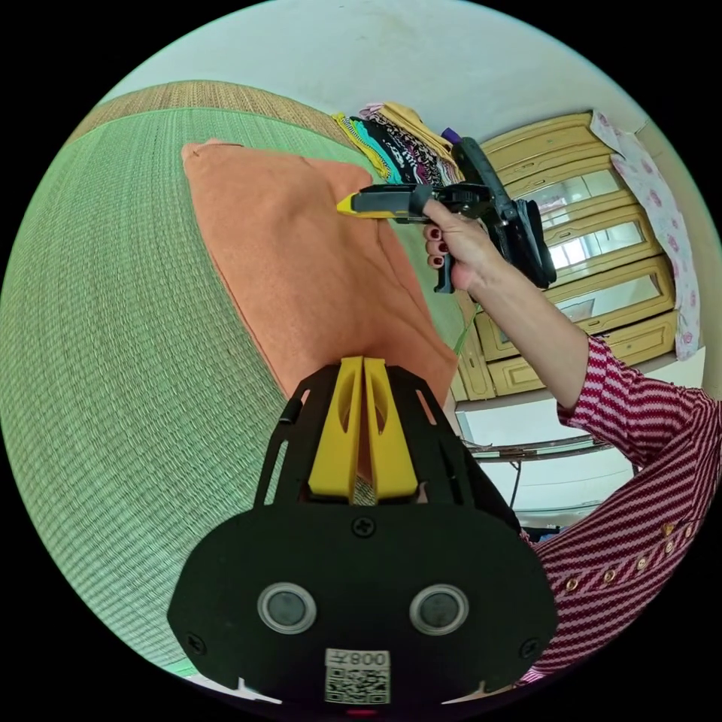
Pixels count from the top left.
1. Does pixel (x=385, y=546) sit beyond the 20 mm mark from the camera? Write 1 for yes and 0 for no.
1
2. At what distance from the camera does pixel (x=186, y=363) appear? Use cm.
About 12 cm
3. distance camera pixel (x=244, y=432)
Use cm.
About 13 cm
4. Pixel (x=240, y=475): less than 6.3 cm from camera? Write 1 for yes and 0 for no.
0
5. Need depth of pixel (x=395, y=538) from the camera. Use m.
About 0.04 m
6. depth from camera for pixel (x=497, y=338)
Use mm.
About 1271 mm
